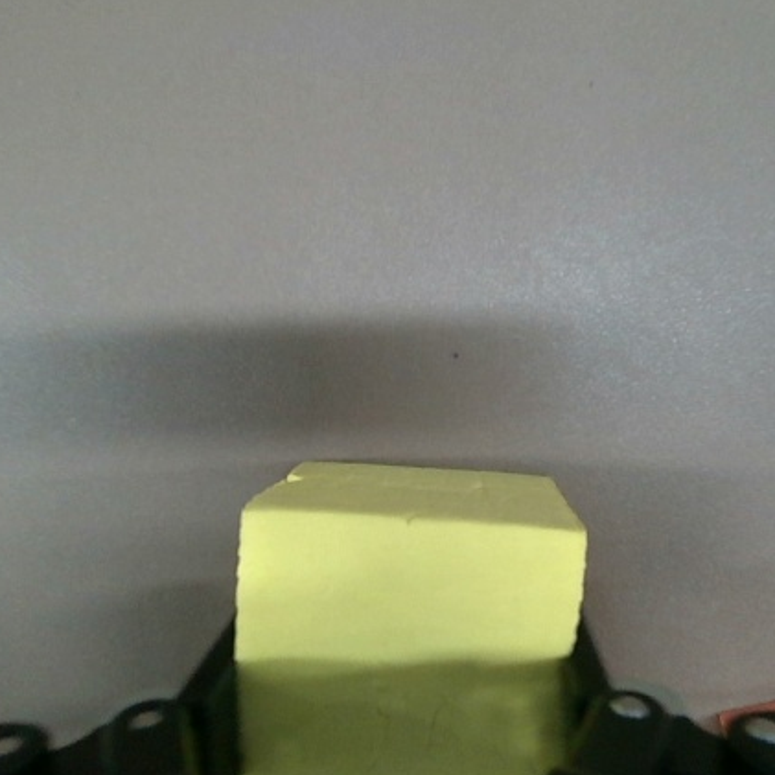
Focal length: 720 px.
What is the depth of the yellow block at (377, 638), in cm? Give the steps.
Actual span ≈ 6.2 cm
Opposite edges: (238, 638), (573, 638)
Span in the image = 573 - 238 = 335 px
Distance = focal length · actual span / span in the image = 720 · 6.2 / 335 = 13.3 cm
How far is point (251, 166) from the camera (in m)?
0.182
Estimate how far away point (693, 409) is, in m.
0.182
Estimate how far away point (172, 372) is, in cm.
18.3
